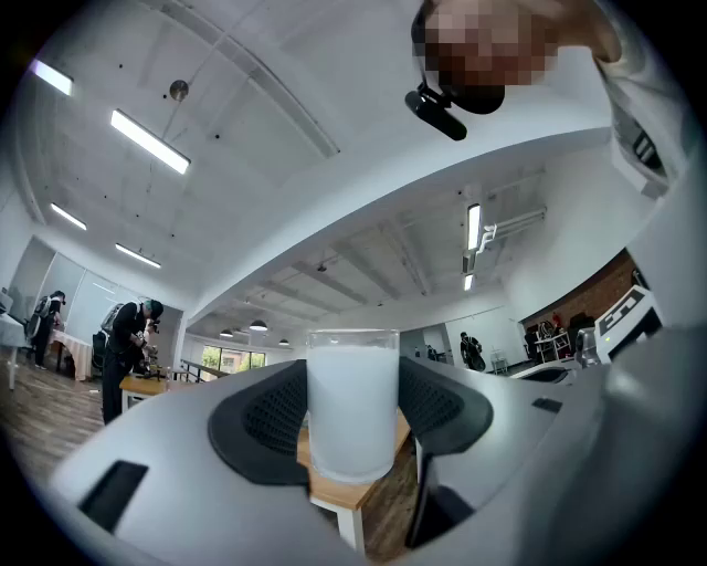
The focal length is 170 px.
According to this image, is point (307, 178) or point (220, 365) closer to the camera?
point (307, 178)

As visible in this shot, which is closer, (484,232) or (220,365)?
(484,232)

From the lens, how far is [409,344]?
7.012 m

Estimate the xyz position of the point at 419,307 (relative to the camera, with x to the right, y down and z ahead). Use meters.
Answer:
(2.640, 1.094, 6.321)

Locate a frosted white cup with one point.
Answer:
[351,399]

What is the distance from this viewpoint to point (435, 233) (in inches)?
132.13

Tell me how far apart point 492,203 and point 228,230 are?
494.6cm

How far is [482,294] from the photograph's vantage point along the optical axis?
524.8 cm

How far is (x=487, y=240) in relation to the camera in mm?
2557

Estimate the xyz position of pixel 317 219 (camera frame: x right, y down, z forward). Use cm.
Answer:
(-31.6, -55.0, 143.7)

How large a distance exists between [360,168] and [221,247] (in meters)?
3.859

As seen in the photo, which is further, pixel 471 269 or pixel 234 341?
pixel 234 341

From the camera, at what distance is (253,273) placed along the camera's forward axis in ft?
5.999

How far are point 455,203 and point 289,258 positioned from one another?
2941 mm

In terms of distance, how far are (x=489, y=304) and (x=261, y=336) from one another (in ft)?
31.512

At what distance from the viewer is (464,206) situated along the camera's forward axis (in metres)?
2.657

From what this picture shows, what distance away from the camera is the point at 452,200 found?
8.374ft

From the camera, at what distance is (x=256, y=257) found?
192.7 centimetres
